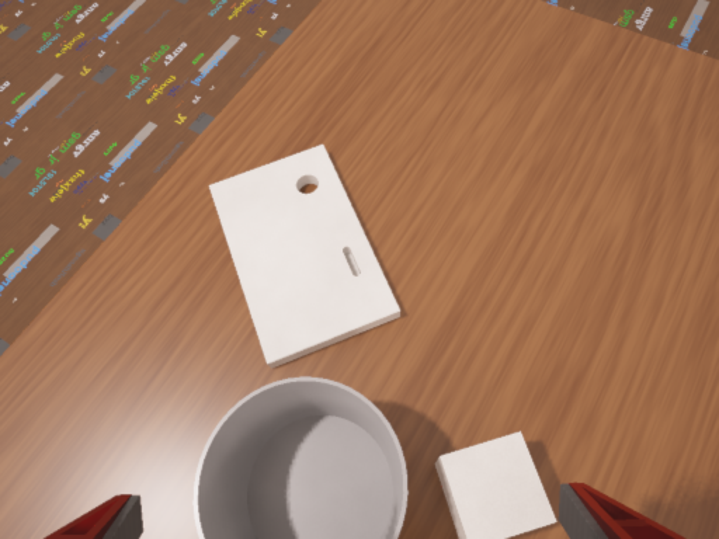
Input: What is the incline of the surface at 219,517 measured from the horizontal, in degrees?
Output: 85
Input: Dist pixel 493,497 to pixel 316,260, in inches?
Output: 6
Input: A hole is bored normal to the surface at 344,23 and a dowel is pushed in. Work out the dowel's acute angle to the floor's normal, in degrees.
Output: 0
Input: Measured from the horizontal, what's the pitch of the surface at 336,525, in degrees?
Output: 0
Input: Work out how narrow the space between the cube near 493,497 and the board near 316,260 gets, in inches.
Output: 3
